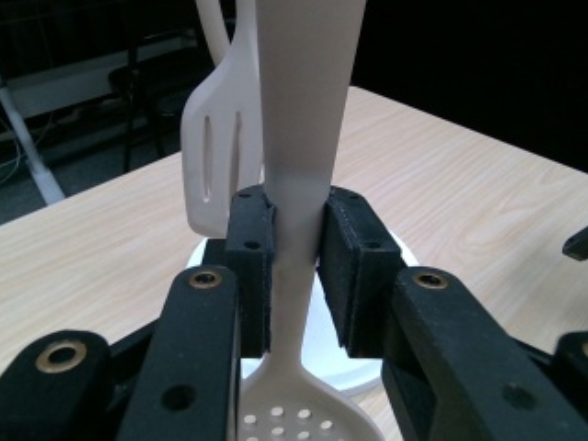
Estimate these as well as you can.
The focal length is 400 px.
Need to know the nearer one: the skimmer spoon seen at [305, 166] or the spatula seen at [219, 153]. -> the skimmer spoon
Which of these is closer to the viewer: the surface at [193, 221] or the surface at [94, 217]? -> the surface at [193, 221]
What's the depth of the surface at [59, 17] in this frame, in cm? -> 160.0 cm
